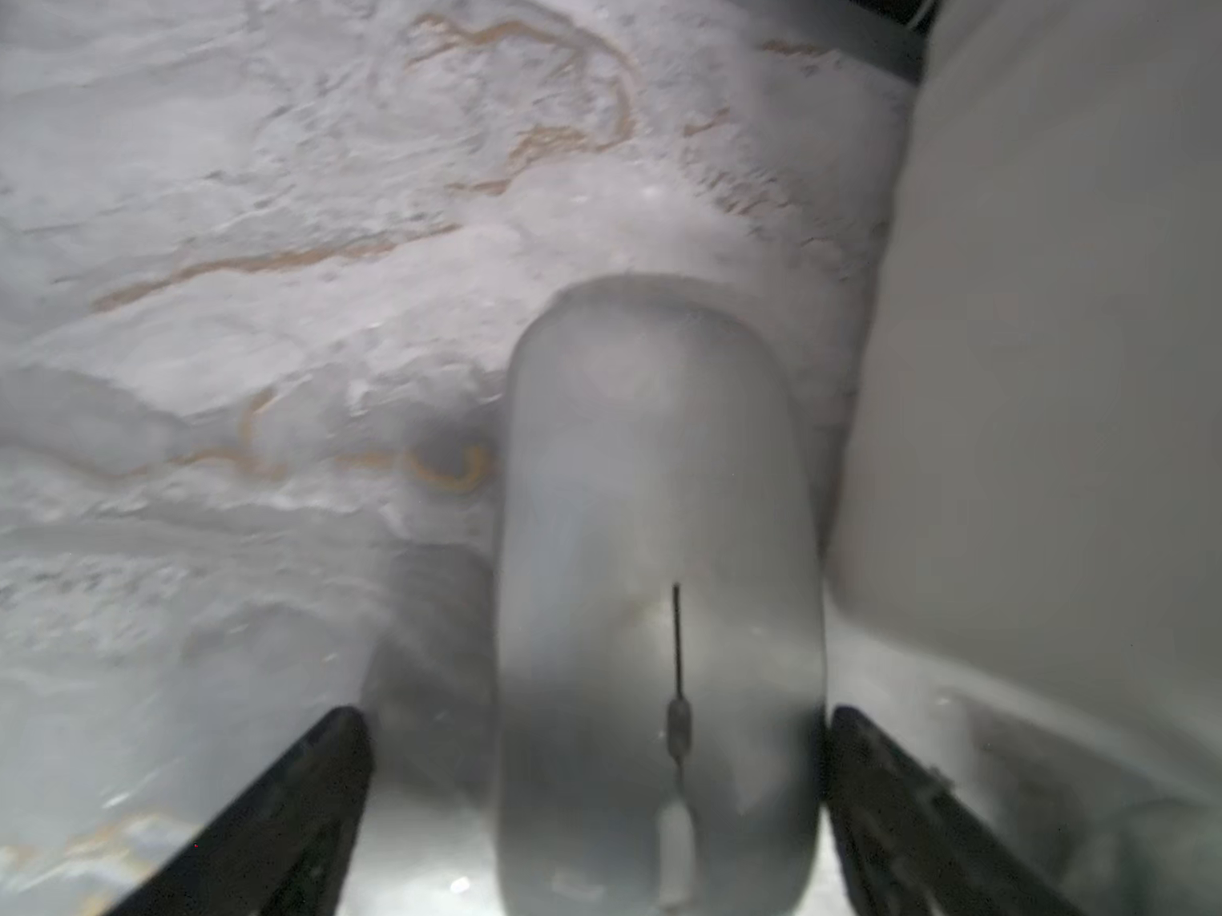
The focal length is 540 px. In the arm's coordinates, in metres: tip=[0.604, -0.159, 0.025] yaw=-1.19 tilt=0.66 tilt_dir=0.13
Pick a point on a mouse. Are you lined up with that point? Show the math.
Mouse: at (659, 612)
Spot straight below the gripper: (601, 755)
Error right in the image ≈ 0.007 m
Error up in the image ≈ 0.024 m
Image right, in the arm's axes = (cos(yaw), sin(yaw)) = (cos(-1.19), sin(-1.19)) = (0.372, -0.928)
Image up, in the arm's axes = (-sin(yaw), cos(yaw)) = (0.928, 0.372)
Move = error right * image right + error up * image up = 0.007 * (0.372, -0.928) + 0.024 * (0.928, 0.372) = (0.025, 0.002) m
Goal = tip + move = (0.604, -0.159) + (0.025, 0.002) = (0.629, -0.157) m
Distance to move = sqrt(0.025^2 + 0.002^2) = 0.025 m
Lined up (within 0.02 m)? 0.025 >= 0.02, so no
